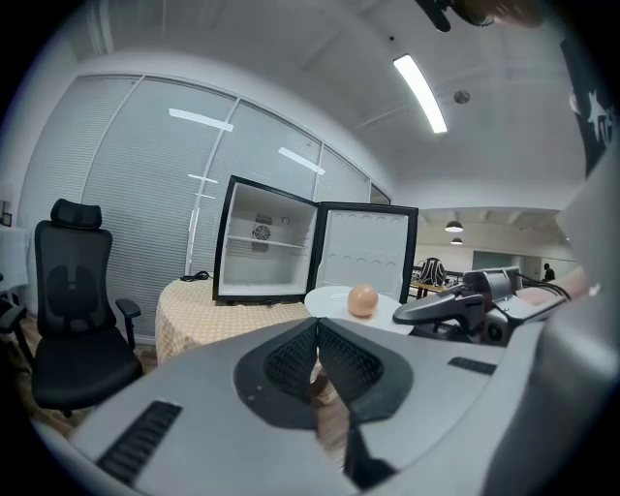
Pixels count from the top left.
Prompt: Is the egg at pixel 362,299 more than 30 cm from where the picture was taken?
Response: no

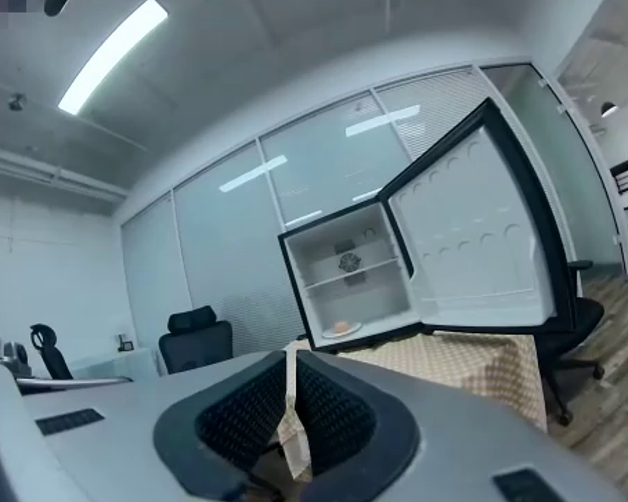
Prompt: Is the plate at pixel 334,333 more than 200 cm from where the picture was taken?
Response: no

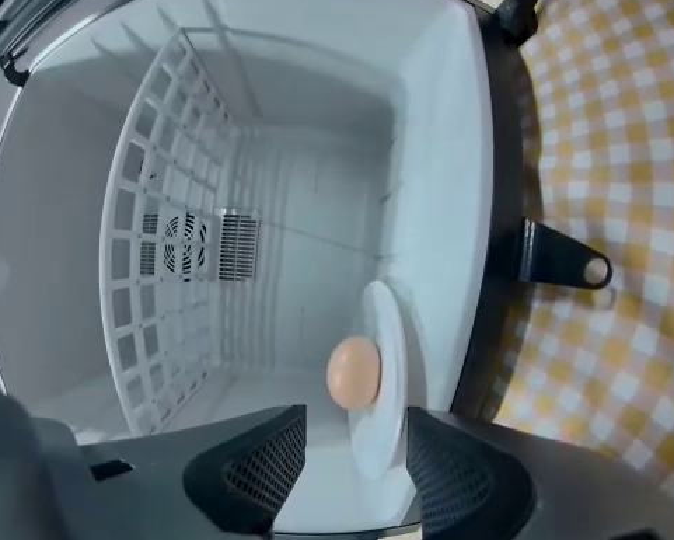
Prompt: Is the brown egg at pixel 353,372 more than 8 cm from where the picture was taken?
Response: yes

